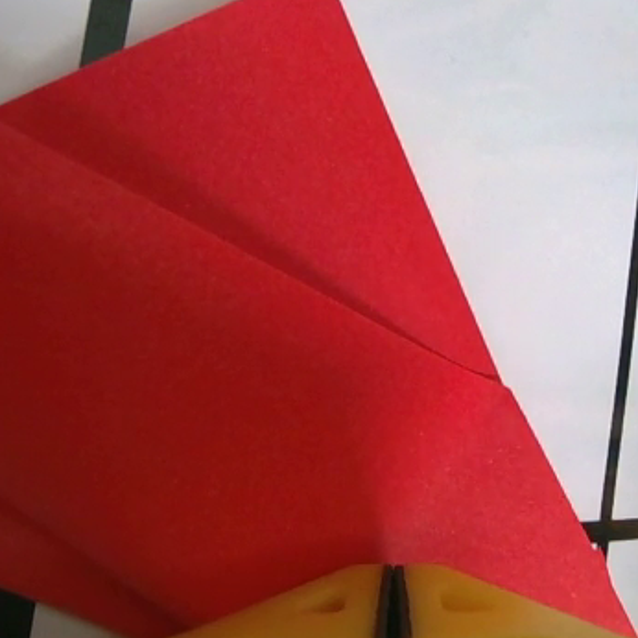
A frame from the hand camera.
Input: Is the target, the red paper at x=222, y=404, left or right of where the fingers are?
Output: left
